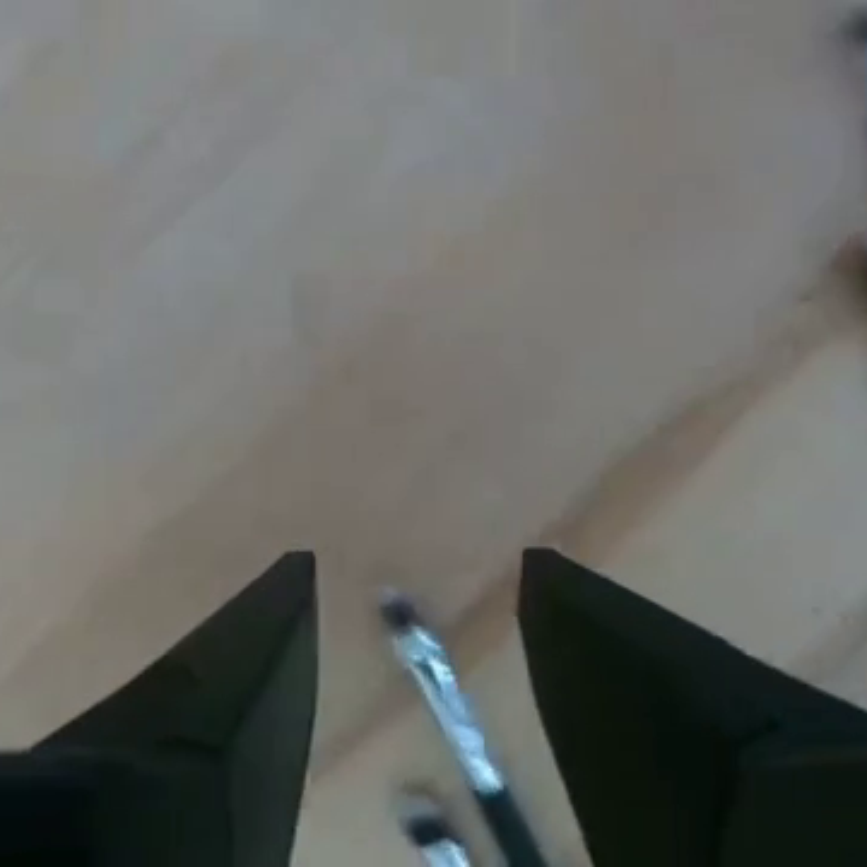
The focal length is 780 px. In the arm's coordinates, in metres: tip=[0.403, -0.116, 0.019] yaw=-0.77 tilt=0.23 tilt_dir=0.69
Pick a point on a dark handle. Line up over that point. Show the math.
Dark handle: at (499, 805)
Where the gripper would land: (396, 547)
Gap right in the picture ≈ 0.018 m
Gap up in the picture ≈ -0.044 m
Picture right, in the arm's axes = (cos(yaw), sin(yaw)) = (cos(-0.77), sin(-0.77)) = (0.718, -0.696)
Picture up, in the arm's axes = (-sin(yaw), cos(yaw)) = (0.696, 0.718)
Move = gap right · picture right + gap up · picture up = 0.018 · (0.718, -0.696) + (-0.044) · (0.696, 0.718) = (-0.018, -0.044) m
New position = tip + move = (0.403, -0.116) + (-0.018, -0.044) = (0.385, -0.160) m
Distance to move = √((-0.018)² + (-0.044)²) = 0.048 m
Lined up to begin with (within 0.02 m)? 0.048 ≥ 0.02, so no
